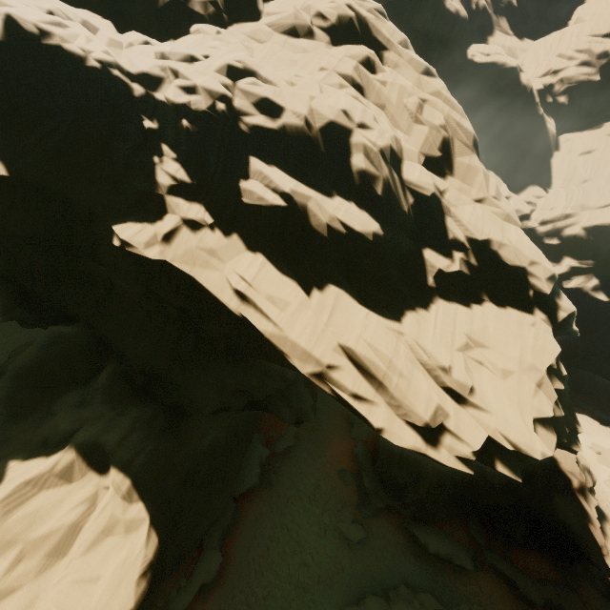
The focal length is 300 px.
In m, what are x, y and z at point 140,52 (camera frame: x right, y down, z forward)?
(-6.81, -10.44, 12.63)

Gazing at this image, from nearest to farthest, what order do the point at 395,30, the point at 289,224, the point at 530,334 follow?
the point at 289,224, the point at 530,334, the point at 395,30

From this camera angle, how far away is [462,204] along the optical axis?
46.4 ft

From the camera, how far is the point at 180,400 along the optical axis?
13.6 m

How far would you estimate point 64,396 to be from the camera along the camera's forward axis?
12586 millimetres

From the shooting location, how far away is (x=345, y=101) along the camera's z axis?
12.5 meters

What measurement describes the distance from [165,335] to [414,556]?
2141 centimetres

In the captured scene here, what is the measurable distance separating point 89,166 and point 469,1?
71.0 metres

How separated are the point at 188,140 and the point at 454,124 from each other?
12.8 meters

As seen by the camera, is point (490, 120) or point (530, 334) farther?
point (490, 120)

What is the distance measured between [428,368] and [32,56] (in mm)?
17816

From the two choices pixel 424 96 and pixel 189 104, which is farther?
pixel 424 96

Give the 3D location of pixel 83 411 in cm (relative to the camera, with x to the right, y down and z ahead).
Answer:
(-899, 431, 1237)

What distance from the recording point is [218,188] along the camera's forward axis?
12508 mm

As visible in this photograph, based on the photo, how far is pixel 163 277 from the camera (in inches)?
477

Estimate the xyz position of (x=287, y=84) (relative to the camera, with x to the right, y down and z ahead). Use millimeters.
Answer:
(-707, -8851, 12234)

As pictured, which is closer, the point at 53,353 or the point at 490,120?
the point at 53,353

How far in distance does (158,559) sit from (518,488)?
23.1 m

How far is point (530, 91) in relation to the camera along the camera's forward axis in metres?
48.3

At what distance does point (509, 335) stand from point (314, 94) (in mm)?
12750

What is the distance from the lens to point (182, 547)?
42.2 feet

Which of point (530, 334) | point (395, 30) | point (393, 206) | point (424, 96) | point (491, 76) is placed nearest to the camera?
point (393, 206)

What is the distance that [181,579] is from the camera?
46.2 feet
